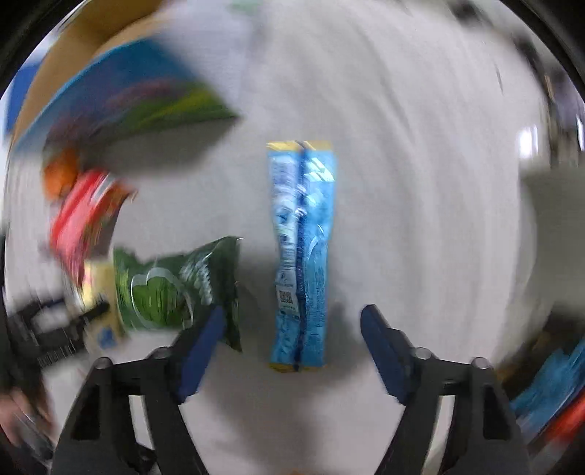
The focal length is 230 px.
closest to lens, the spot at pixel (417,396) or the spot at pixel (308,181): spot at pixel (417,396)
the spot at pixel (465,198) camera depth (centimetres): 13.2
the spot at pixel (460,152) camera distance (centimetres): 12.9
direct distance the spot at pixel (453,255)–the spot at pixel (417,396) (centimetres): 12.6
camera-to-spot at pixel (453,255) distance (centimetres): 13.7
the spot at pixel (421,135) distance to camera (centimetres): 13.2
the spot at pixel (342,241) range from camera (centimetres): 14.6
